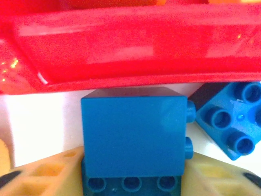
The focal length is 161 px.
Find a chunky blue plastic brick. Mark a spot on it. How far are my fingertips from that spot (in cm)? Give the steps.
Where the fingertips would meet: pixel (131, 155), depth ≈ 9.4 cm
Chunky blue plastic brick: pixel (134, 130), depth ≈ 5.9 cm
Ahead = object depth - fingertip depth = 5.9 - 9.4 = -3.5 cm
Right of the fingertips ≈ 0.0 cm
Down from the fingertips ≈ -2.2 cm
Total distance = √(ahead² + right² + down²) = √((-3.5)² + 0.0² + (-2.2)²) = 4.1 cm
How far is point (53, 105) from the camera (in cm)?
8.9
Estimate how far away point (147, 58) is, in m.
0.052
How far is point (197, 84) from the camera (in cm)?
8.8
